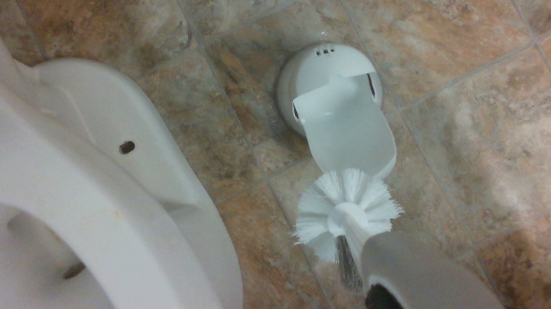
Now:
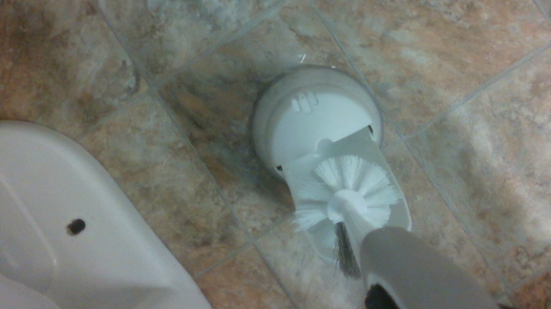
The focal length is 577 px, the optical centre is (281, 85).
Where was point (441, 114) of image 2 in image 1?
[432, 93]
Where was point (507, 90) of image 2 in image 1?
[488, 79]
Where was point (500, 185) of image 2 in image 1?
[475, 156]
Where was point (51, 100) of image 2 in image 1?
[118, 46]
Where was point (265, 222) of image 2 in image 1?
[279, 165]
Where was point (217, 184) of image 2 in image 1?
[243, 129]
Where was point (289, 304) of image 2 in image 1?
[291, 234]
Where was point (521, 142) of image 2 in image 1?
[496, 122]
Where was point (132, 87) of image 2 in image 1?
[184, 43]
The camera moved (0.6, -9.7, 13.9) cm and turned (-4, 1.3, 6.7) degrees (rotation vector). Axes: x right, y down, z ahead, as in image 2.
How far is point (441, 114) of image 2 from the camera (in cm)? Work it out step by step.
In image 1: (432, 93)
Lens distortion: small
Corrected for the turn = (432, 93) rotated by (4, -1.3, -6.7) degrees = (416, 36)
Shift in y = 36 - 114 = -78 px
Pixels from centre = 36 - 85 = -49 px
Depth = (focal length × move down - pixels from centre × move ahead) / shift = (577 × (-9.7) - (-49) × 13.9) / (-78) = (-5596.9 - (-681.1)) / (-78) = -4915.8 / (-78) = 63.0 cm
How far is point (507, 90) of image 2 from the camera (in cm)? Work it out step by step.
In image 1: (488, 79)
Lens distortion: small
Corrected for the turn = (488, 79) rotated by (4, -1.3, -6.7) degrees = (470, 16)
Shift in y = 16 - 90 = -74 px
Pixels from centre = 16 - 85 = -69 px
Depth = (focal length × move down - pixels from centre × move ahead) / shift = (577 × (-9.7) - (-69) × 13.9) / (-74) = (-5596.9 - (-959.1)) / (-74) = -4637.8 / (-74) = 62.7 cm
